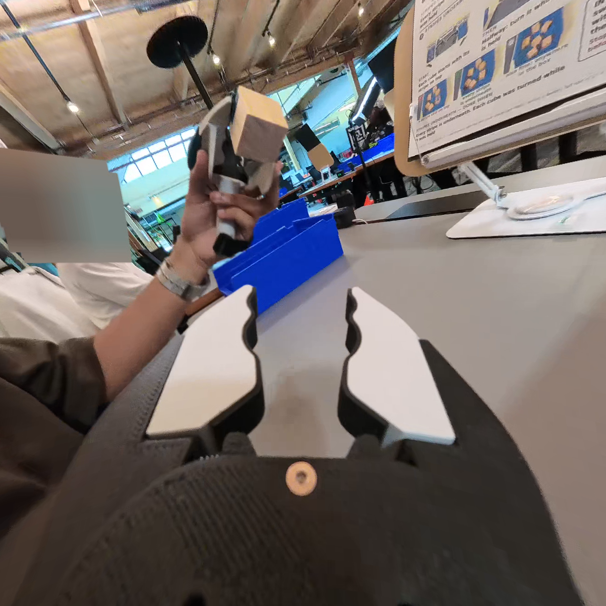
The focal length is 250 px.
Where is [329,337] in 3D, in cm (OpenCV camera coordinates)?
(3.8, 4.9, 36.5)

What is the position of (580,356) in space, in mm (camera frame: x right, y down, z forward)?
(211, 40, 193)

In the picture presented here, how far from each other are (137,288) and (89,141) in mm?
5955

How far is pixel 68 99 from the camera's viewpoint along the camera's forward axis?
146.70 inches

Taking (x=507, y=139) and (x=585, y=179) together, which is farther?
(x=585, y=179)

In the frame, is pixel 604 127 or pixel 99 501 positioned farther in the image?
pixel 604 127

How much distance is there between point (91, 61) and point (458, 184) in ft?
16.537

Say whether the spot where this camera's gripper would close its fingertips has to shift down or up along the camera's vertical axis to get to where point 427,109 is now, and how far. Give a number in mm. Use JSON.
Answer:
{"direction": "up", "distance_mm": 277}

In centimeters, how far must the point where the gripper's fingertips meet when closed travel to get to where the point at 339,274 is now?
40.5

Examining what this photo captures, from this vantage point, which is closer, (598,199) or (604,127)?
(604,127)

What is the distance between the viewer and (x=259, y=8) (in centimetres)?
387.4

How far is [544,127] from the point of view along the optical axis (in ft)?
0.876

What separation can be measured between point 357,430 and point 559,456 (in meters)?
0.168

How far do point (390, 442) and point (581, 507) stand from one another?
15.8 cm

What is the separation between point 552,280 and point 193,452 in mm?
358

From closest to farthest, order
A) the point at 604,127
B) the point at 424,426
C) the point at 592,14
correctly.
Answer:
1. the point at 424,426
2. the point at 592,14
3. the point at 604,127

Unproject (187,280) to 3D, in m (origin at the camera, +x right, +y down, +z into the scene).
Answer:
(-0.157, -0.031, 0.345)

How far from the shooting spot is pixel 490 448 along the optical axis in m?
0.060

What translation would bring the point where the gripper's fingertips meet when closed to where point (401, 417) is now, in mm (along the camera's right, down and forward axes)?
(26, 37, -79)

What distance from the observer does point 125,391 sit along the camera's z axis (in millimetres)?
72

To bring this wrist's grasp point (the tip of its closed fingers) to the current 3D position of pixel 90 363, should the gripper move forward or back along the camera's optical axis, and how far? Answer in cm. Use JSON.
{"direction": "forward", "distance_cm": 24.5}

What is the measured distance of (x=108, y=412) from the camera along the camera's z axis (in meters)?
0.066

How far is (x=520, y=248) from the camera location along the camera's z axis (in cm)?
33.5

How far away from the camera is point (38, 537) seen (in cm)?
24.2

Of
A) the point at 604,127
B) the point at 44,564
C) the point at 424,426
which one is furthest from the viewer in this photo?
the point at 604,127

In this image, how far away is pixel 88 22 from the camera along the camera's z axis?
267.4 centimetres

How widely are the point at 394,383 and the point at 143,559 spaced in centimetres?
6.6
